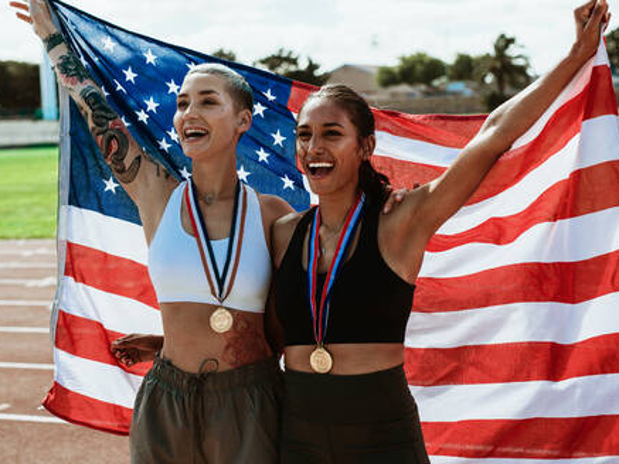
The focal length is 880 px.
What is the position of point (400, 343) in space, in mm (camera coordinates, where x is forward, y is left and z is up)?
(2751, -284, -348)

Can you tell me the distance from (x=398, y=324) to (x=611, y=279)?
892 mm

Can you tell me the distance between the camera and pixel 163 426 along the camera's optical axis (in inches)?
114

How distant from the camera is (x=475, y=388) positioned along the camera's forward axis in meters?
3.61

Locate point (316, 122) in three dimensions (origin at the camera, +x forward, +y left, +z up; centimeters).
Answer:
(277, -2, 35)

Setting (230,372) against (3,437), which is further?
(3,437)

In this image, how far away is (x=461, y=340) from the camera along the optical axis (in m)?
3.67

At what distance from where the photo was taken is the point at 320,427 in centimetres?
263

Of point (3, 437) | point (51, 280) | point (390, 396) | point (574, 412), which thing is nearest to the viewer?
point (390, 396)

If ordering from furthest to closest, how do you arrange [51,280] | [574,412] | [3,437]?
[51,280] → [3,437] → [574,412]

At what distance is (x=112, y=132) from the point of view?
3.60 m

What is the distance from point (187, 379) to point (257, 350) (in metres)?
0.25

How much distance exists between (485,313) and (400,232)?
3.37 feet

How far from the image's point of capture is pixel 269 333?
298cm

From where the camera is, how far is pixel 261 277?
9.50 feet

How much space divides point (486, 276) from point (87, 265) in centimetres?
195

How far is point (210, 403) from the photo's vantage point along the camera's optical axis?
2.86 m

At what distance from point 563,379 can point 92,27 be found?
2.63 meters

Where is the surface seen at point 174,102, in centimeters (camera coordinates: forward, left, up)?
(418, 64, 62)

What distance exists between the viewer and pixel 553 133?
10.7 ft

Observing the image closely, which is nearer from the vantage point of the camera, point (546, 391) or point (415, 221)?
point (415, 221)

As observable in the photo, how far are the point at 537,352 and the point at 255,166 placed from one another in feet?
5.25
